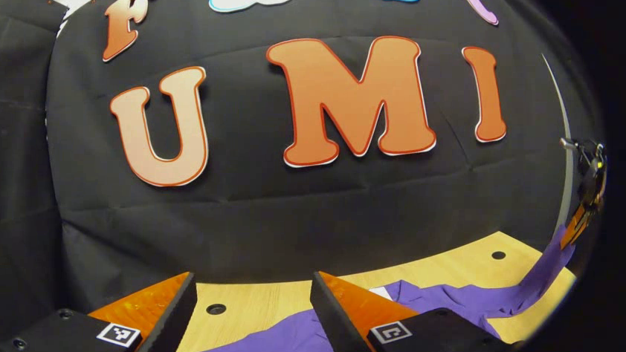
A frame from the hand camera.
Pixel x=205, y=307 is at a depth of 52.8 cm.
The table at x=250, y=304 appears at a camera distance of 55.8 cm.
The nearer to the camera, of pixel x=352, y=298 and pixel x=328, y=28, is pixel x=352, y=298.
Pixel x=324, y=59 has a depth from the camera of 47.6 cm.
